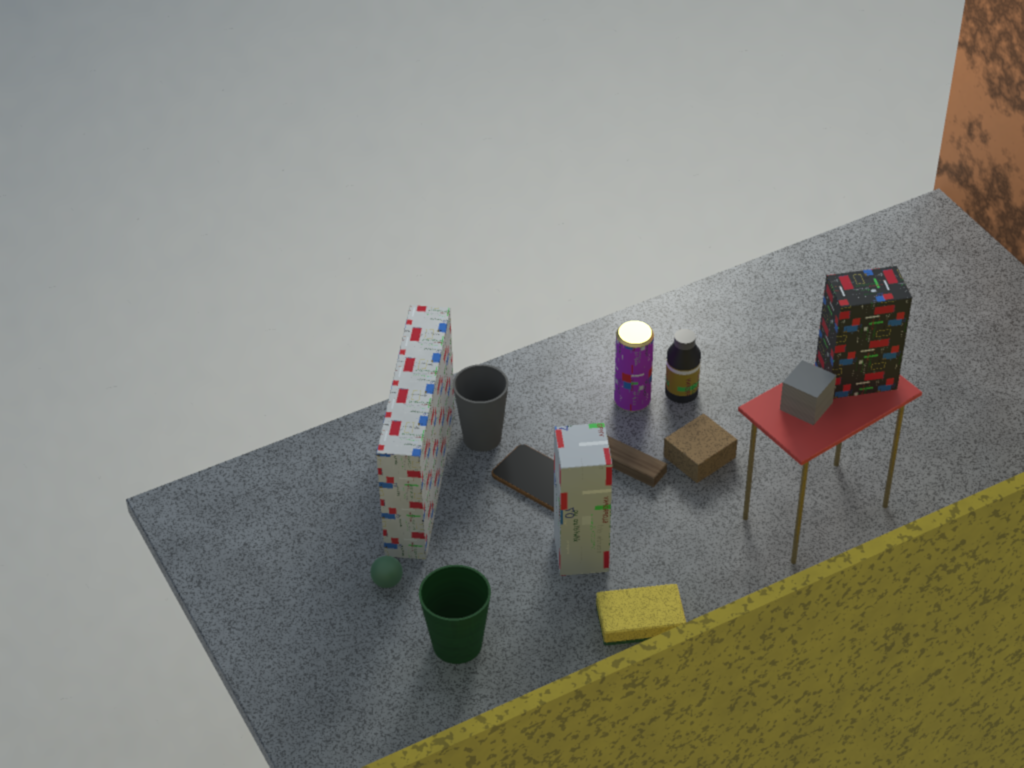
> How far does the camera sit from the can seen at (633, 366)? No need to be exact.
2.9m.
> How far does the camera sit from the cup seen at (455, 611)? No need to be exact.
2.7m.
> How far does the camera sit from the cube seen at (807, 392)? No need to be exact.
2.6m.
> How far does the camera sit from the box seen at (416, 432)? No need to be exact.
2.7m.
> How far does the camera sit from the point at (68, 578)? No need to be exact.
3.9m.
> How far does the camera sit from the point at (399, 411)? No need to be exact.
2.7m.
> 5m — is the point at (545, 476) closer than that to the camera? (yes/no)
Yes.
